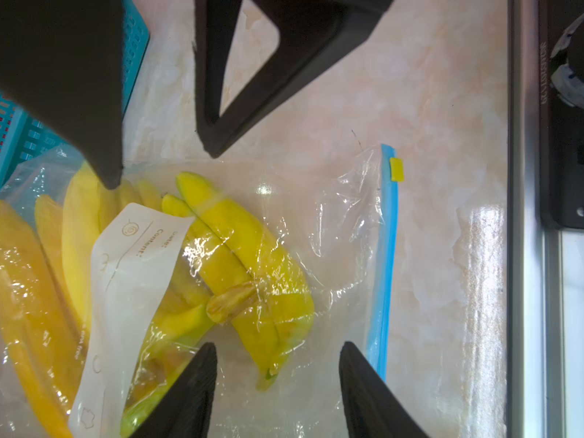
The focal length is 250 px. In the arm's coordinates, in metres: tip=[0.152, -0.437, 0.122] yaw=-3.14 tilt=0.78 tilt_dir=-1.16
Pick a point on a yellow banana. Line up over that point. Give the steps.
Yellow banana: at (39, 338)
Spot straight below the gripper: (331, 314)
Offset right in the image: about -0.164 m
Offset up in the image: about -0.008 m
Image right, in the arm's axes = (cos(yaw), sin(yaw)) = (cos(-3.14), sin(-3.14)) = (-1.000, -0.002)
Image up, in the arm's axes = (-sin(yaw), cos(yaw)) = (0.002, -1.000)
Move = offset right * image right + offset up * image up = -0.164 * (-1.000, -0.002) + (-0.008) * (0.002, -1.000) = (0.164, 0.008) m
Goal = tip + move = (0.152, -0.437) + (0.164, 0.008) = (0.316, -0.429) m
Length of the move = sqrt(0.164^2 + 0.008^2) = 0.164 m
Lined up already (within 0.02 m)? 0.164 >= 0.02, so no
